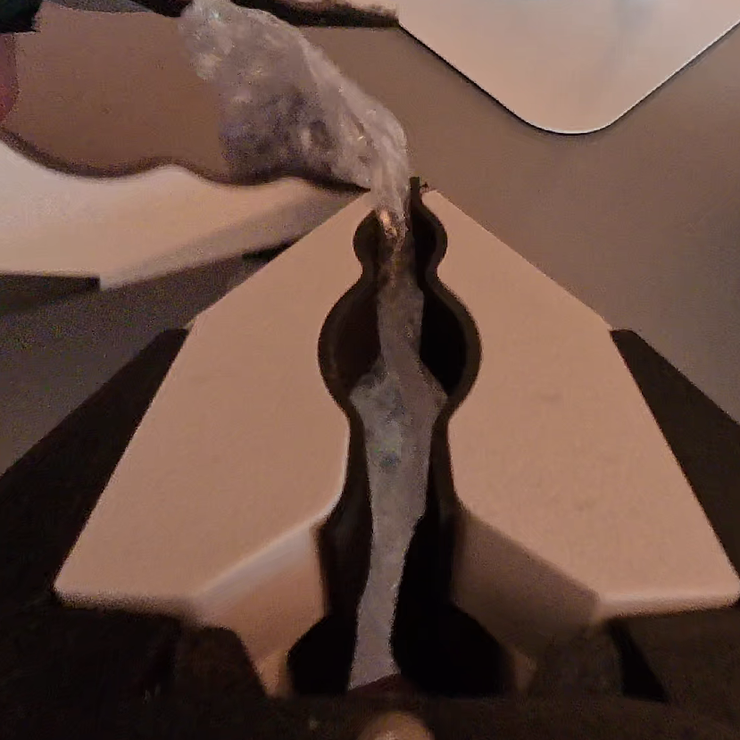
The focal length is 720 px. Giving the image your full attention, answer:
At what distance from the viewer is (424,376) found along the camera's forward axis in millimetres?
137

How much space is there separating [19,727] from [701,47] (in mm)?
350

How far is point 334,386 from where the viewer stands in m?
0.089

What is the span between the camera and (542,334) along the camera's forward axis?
0.306 feet

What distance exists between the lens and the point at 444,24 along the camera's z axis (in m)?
0.310

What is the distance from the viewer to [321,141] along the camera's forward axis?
136 millimetres

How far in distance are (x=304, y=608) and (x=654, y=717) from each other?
3.4 centimetres

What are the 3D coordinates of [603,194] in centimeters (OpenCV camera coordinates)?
(9.6, -7.3, 27.8)

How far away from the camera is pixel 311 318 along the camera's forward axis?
3.80 inches

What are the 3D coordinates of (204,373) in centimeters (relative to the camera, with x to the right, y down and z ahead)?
(-1.9, -0.1, 8.9)

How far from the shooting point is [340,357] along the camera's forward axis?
98 mm

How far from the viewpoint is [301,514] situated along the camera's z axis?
0.074 m

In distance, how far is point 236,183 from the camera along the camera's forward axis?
5.56 inches

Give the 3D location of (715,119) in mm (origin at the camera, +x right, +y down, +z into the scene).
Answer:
(152, -111, 293)
